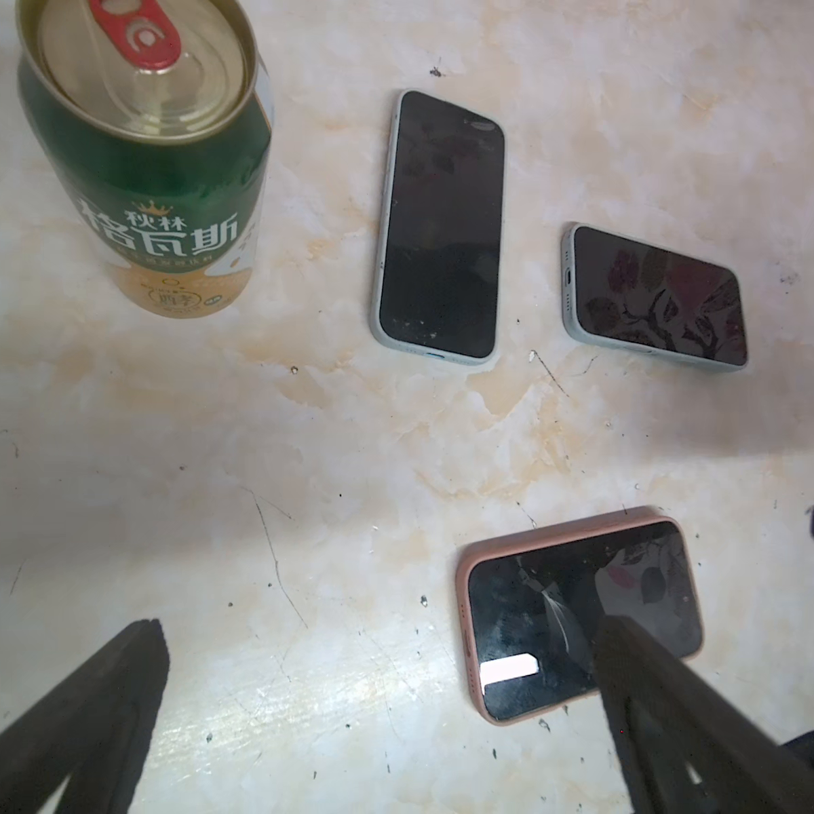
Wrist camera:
**If the green can at 148,161 and the pink-cased phone at 564,612 are sorted by x with reverse=True, which ends up last, the green can at 148,161 or the pink-cased phone at 564,612?**
The green can.

**To keep clear of the green can at 148,161, which way should the gripper head, left or right, from the camera's view?**
Right.

**Ranking the objects by how close they appear to the image's bottom edge, closest first, does the green can at 148,161 rank above the pink-cased phone at 564,612?**
No.

**If I push the pink-cased phone at 564,612 from its left side, will it move toward the centre or away from the centre of the photo?**
Away from the centre.

**If this photo were flipped upside down, would the green can at 148,161 appear above the pink-cased phone at 564,612?**
No.

